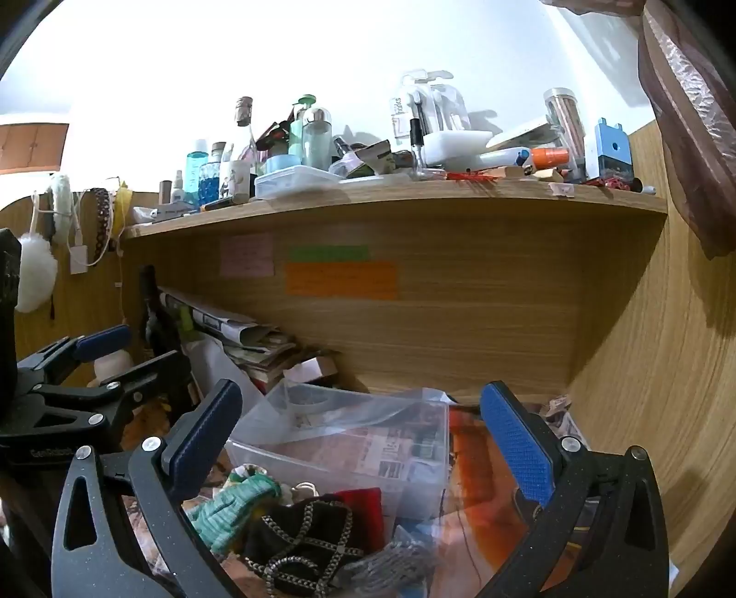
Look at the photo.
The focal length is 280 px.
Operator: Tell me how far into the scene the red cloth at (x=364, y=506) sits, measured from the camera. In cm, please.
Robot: I'd say 23.1 cm.
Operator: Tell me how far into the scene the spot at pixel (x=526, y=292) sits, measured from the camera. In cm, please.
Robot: I'd say 39.1 cm.
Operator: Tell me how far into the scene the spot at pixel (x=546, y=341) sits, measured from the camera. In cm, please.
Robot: I'd say 39.3 cm.
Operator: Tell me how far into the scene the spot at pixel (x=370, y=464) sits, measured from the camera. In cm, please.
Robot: I'd say 34.6 cm.
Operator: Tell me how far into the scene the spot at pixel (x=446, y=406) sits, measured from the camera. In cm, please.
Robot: I'd say 36.0 cm.
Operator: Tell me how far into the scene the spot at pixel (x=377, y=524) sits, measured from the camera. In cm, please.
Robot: I'd say 21.8 cm.
